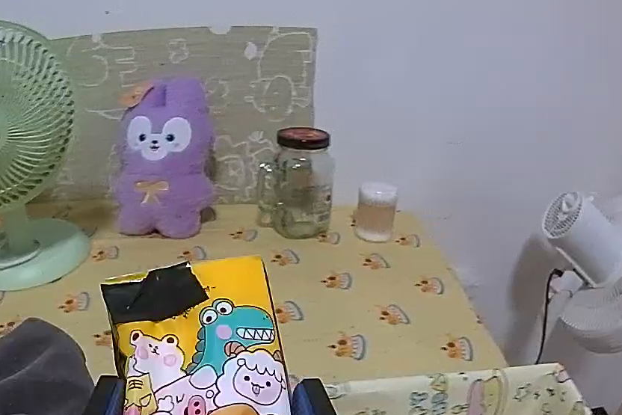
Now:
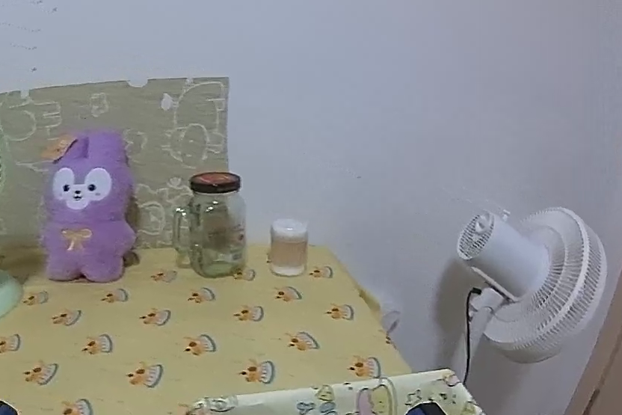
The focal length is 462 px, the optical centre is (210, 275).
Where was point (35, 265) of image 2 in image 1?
[104, 217]
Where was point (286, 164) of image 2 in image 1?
[374, 123]
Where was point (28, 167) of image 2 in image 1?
[100, 114]
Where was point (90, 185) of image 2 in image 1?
[169, 135]
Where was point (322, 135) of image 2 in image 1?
[412, 96]
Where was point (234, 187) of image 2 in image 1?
[323, 144]
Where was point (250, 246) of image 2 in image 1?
[335, 207]
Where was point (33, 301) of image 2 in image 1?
[102, 257]
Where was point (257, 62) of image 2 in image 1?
[347, 14]
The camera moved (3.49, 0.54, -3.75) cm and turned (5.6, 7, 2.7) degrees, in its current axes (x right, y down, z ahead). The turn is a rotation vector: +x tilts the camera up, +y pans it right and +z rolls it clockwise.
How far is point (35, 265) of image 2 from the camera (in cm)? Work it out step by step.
Match in image 1: (104, 217)
Lens distortion: too large to triangulate
Estimated depth ≈ 71.4 cm
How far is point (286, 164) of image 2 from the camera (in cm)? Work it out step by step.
Match in image 1: (374, 123)
Lens distortion: too large to triangulate
Estimated depth ≈ 73.0 cm
